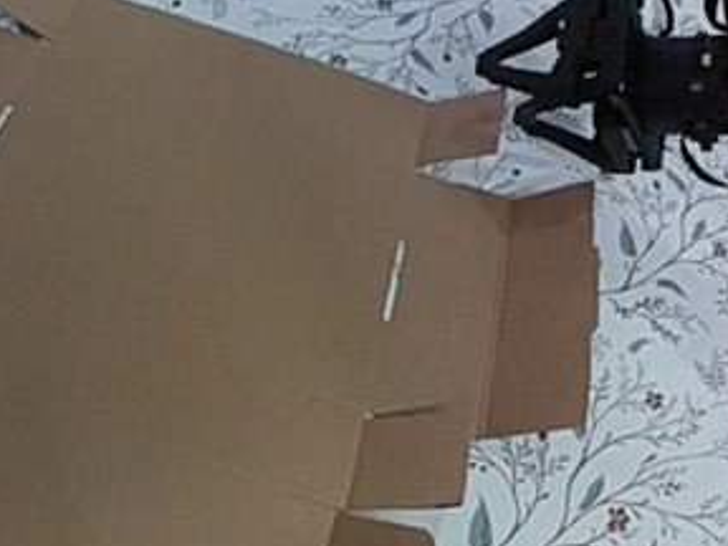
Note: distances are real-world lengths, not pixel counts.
| point-to-point distance the spot at pixel <605, 241>–the spot at pixel <142, 107> | 322 mm |
| measured depth of the spot at pixel <223, 491> | 403 mm |
| the spot at pixel <223, 491> ↔ the spot at pixel <673, 157> distance | 454 mm |
| farthest of the spot at pixel <673, 157> and the spot at pixel <152, 453> | the spot at pixel <673, 157> |
| the spot at pixel <701, 345> / the spot at pixel <208, 329> distance | 333 mm |
| the spot at pixel <701, 345> or the spot at pixel <208, 329> in front | the spot at pixel <208, 329> |
